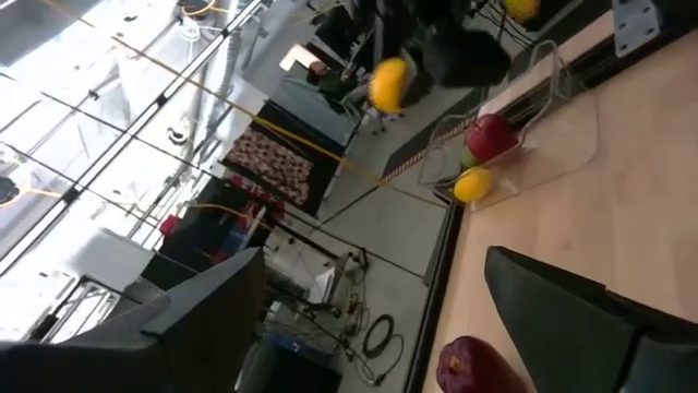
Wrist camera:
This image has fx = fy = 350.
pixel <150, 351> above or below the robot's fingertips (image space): Below.
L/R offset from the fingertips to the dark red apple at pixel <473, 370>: 10.6 cm to the right.
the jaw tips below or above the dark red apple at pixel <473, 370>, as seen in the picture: Above.
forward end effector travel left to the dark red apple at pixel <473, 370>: 16.4 cm.
